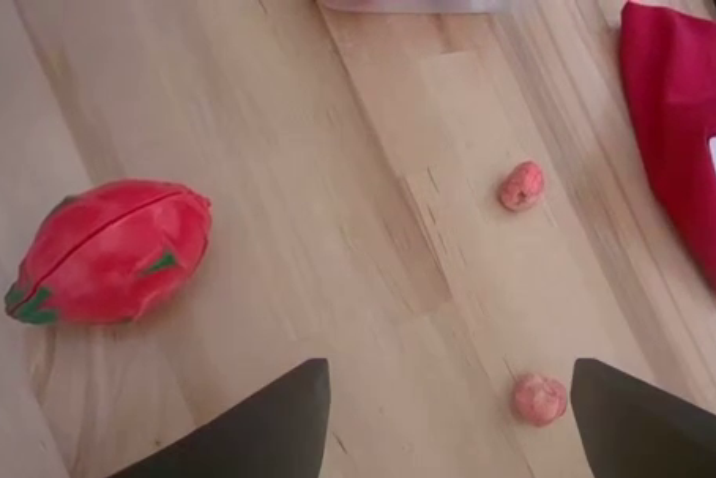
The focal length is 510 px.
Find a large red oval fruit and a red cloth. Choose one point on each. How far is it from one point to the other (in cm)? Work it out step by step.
Large red oval fruit: pixel (119, 245), depth ≈ 17.2 cm
Red cloth: pixel (693, 84), depth ≈ 35.2 cm
Offset across the image ≈ 32.2 cm
Depth offset = 35.2 − 17.2 = 18.0 cm
Total distance = √(offset across the image² + depth offset²) = √(32.2² + 18.0²) = 36.9 cm
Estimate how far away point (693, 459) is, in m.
0.069
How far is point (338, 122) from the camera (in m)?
0.271
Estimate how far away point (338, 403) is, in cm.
23.8
